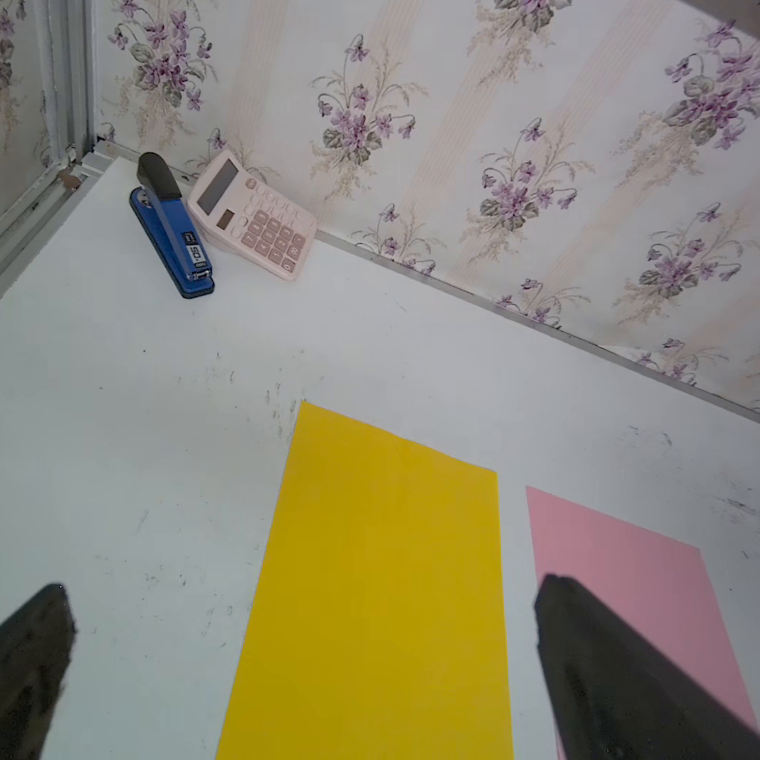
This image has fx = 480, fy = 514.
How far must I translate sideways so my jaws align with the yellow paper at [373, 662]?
Right 4.6 cm.
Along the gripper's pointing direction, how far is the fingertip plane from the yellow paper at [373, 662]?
14.8 cm.
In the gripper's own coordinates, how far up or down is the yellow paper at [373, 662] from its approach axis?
Down 27.2 cm.
